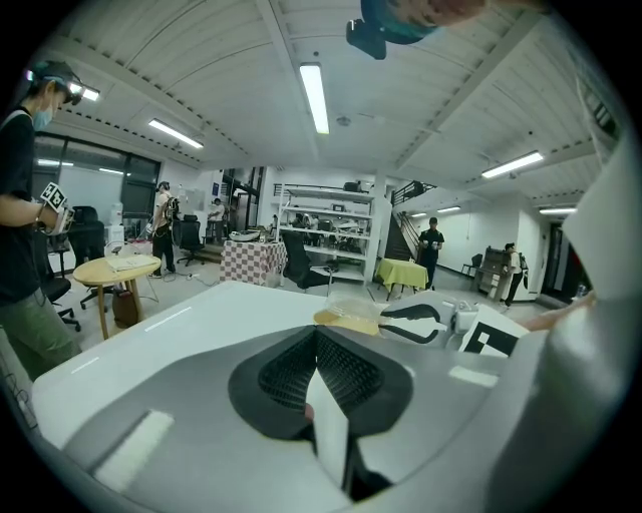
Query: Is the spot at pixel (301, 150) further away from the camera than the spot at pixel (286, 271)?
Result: yes
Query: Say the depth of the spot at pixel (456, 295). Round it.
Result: Close to 2.9 metres.
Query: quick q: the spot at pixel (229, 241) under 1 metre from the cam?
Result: no
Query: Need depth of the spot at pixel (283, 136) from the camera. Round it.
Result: It's roughly 2.7 metres from the lens.
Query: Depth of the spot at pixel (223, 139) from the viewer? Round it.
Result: Somewhere near 2.6 metres.
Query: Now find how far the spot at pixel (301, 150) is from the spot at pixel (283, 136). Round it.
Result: ~0.7 metres
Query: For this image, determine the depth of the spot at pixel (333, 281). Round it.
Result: The depth is 3.3 metres.
